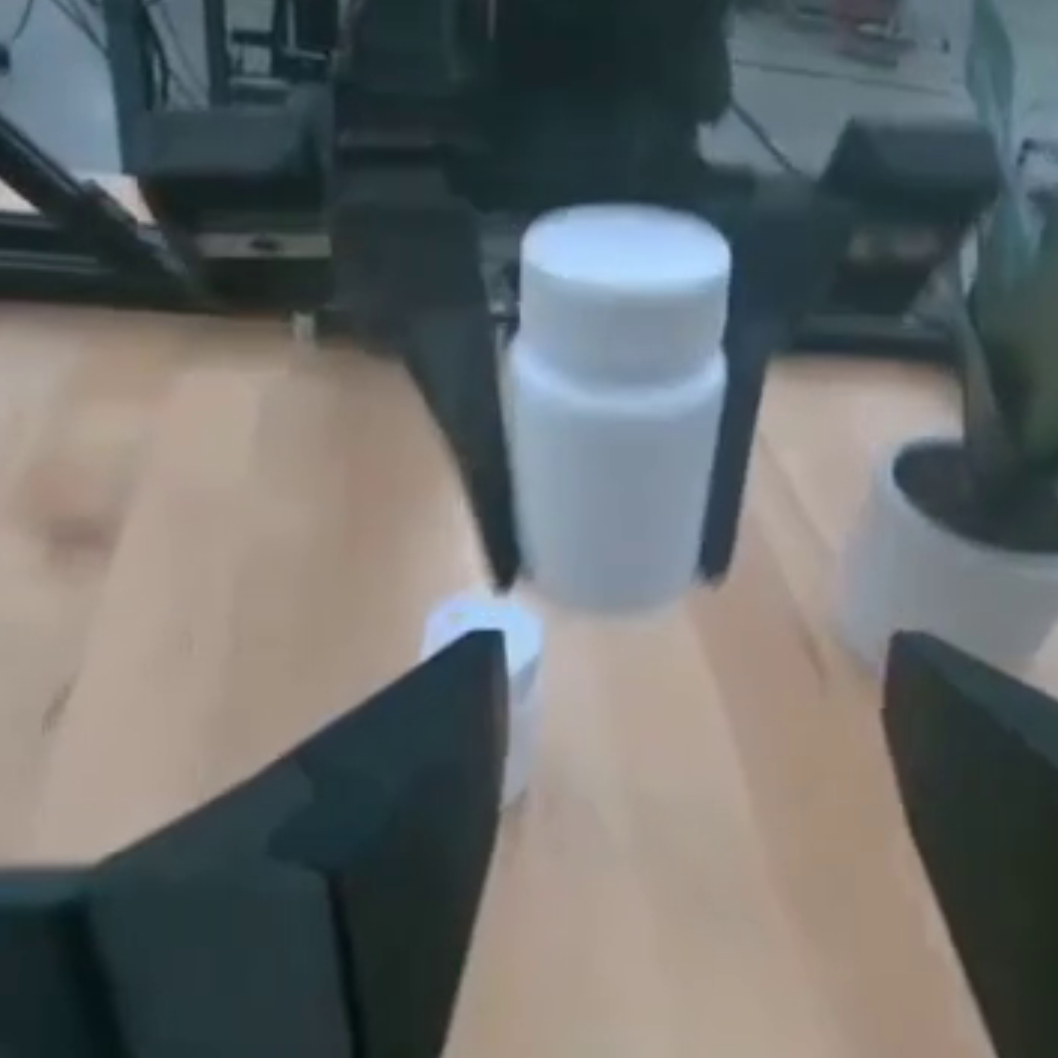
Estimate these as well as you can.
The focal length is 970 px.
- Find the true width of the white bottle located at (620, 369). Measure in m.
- Roughly 0.037m.
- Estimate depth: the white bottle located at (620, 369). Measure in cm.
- Roughly 15.6cm.
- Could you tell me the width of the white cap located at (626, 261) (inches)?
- Roughly 1.3in.
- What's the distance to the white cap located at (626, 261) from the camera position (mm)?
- Roughly 157mm.
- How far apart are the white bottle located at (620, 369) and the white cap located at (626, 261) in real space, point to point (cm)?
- Roughly 1.8cm.
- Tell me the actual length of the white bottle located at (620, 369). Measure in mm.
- Roughly 75mm.
